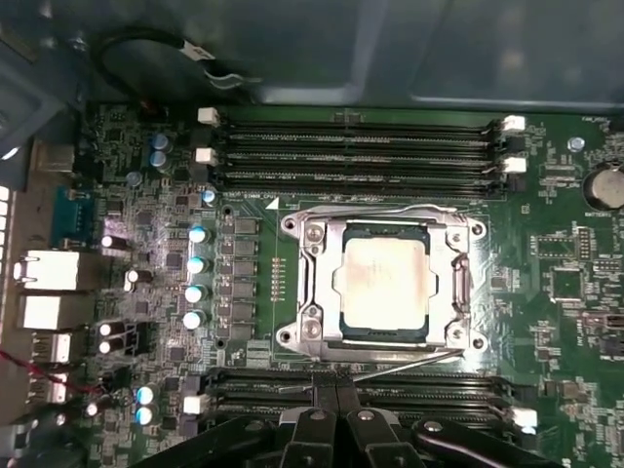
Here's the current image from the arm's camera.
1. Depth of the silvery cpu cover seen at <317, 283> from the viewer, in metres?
0.187 m.
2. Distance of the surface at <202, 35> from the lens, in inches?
6.0 in.
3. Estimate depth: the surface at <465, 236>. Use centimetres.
18.9 cm.
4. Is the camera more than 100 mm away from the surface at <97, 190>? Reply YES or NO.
YES.
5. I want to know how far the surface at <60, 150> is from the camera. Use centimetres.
17.5 cm.
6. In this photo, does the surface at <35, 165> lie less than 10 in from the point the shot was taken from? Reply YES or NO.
YES.
